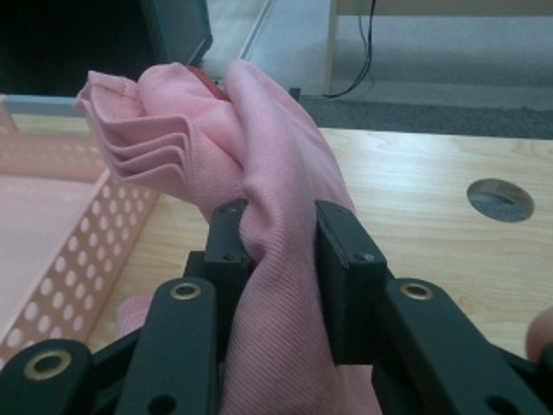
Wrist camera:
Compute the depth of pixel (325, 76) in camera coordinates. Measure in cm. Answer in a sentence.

From the viewpoint of this photo, pixel (325, 76) is 159.6 centimetres away.

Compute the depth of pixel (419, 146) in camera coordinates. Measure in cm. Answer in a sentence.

From the viewpoint of this photo, pixel (419, 146) is 37.4 centimetres away.

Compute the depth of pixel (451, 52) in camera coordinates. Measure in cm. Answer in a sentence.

From the viewpoint of this photo, pixel (451, 52) is 182.2 centimetres away.

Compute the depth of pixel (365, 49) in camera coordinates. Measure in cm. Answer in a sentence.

From the viewpoint of this photo, pixel (365, 49) is 186.2 centimetres away.

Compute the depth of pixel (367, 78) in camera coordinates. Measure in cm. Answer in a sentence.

From the viewpoint of this photo, pixel (367, 78) is 169.8 centimetres away.

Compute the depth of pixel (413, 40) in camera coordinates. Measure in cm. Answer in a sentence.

From the viewpoint of this photo, pixel (413, 40) is 192.3 centimetres away.

